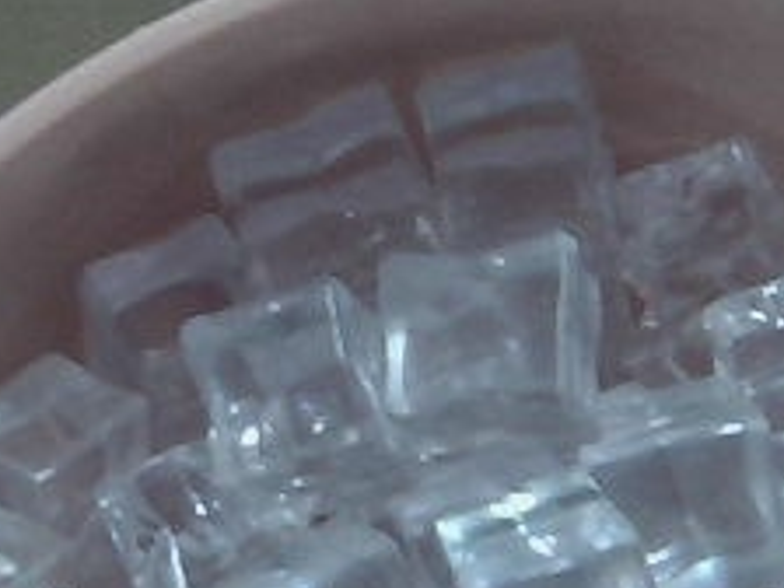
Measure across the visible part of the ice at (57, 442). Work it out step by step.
Physical size ≈ 1.9 cm
Edges: (0, 390), (104, 484)
Size in pixels = √((104 − 0)² + (484 − 390)²) = 140 px
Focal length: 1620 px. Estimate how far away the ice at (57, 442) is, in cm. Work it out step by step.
Distance = focal length × physical size / size in pixels = 1620 × 1.9 / 140 = 22.0 cm
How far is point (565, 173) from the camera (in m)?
0.20
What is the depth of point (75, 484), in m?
0.21
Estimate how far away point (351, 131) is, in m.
0.20
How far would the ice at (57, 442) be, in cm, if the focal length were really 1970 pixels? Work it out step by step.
Distance = focal length × physical size / size in pixels = 1970 × 1.9 / 140 = 26.7 cm
